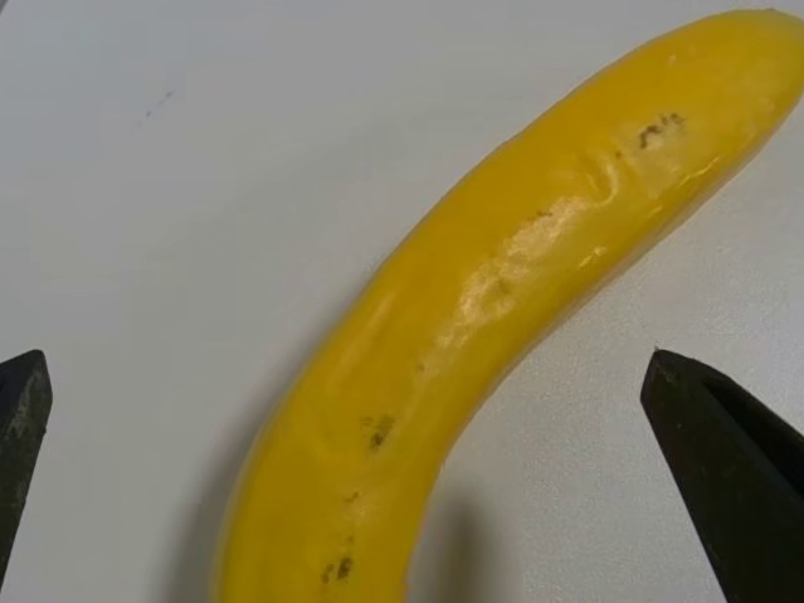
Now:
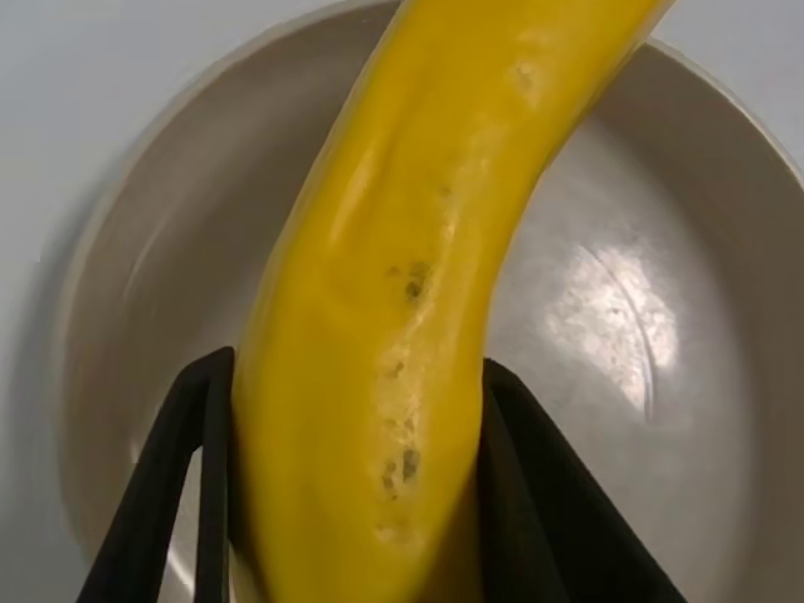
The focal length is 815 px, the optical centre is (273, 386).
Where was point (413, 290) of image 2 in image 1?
moved
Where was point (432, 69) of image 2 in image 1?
moved
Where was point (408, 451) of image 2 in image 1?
moved
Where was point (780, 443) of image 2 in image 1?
out of view
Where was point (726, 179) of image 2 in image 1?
out of view
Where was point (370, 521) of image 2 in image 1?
moved
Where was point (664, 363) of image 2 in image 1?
out of view
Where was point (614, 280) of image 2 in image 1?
out of view
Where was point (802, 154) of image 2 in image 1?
out of view
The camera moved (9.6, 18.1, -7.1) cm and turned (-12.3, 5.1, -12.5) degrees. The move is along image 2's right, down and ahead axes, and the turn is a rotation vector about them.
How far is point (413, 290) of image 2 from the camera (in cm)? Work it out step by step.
In image 1: it moved, so can't triangulate
Estimated depth ≈ 9.7 cm
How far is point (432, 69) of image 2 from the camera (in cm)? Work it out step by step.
In image 1: it moved, so can't triangulate
Estimated depth ≈ 10.0 cm
